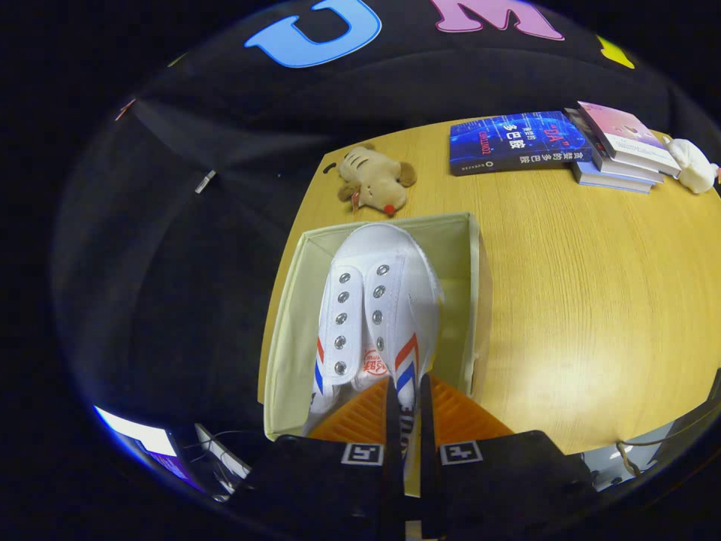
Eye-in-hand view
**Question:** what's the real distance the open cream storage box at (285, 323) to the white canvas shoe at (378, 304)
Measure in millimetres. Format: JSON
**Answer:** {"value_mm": 148}

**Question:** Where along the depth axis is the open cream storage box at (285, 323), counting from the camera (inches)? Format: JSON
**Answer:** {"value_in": 9.9}

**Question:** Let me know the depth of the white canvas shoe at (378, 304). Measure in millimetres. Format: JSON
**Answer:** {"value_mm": 145}

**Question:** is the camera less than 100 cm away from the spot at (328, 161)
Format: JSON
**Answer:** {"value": true}

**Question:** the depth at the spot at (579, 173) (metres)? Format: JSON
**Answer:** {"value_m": 0.264}

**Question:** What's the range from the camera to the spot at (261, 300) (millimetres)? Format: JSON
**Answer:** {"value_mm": 897}

